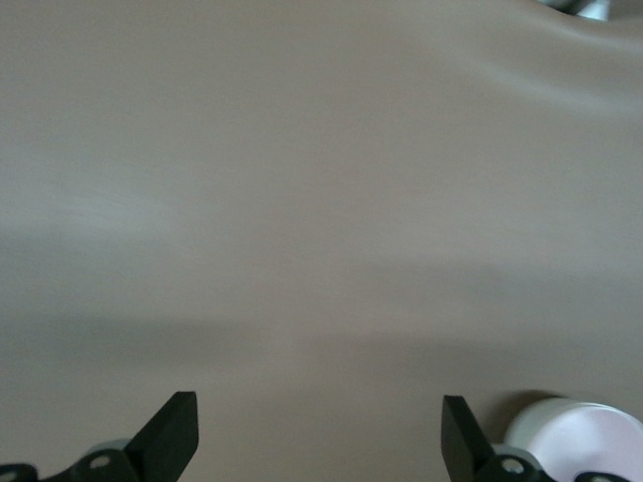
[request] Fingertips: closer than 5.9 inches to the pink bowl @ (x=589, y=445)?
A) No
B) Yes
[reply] A) No
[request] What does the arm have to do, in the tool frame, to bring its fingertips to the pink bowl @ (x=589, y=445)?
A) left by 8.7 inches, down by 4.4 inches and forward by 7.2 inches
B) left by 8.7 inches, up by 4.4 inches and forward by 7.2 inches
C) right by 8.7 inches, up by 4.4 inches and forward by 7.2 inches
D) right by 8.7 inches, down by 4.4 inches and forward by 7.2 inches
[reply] D) right by 8.7 inches, down by 4.4 inches and forward by 7.2 inches
